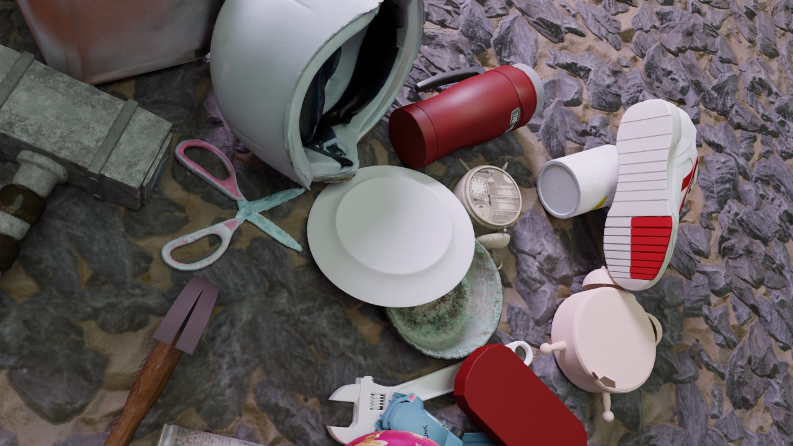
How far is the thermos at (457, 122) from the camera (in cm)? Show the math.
Edge pixels: (392, 143), (542, 83)
Physical size across the view ≈ 20.6 cm
Size in the image = sqrt((542 - 392)^2 + (143 - 83)^2) = 162 px
Focal length ≈ 570 px
Depth = focal length * physical size / size in the image = 570 * 20.6 / 162 = 72.5 cm
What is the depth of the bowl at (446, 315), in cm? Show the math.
Edge pixels: (401, 337), (497, 267)
Physical size across the view ≈ 13.8 cm
Size in the image = sqrt((497 - 401)^2 + (337 - 267)^2) = 119 px
Depth = focal length * physical size / size in the image = 570 * 13.8 / 119 = 66.1 cm
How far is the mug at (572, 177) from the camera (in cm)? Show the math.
Edge pixels: (537, 193), (618, 170)
Physical size across the view ≈ 11.5 cm
Size in the image = sqrt((618 - 537)^2 + (193 - 170)^2) = 84 px
Depth = focal length * physical size / size in the image = 570 * 11.5 / 84 = 78.0 cm
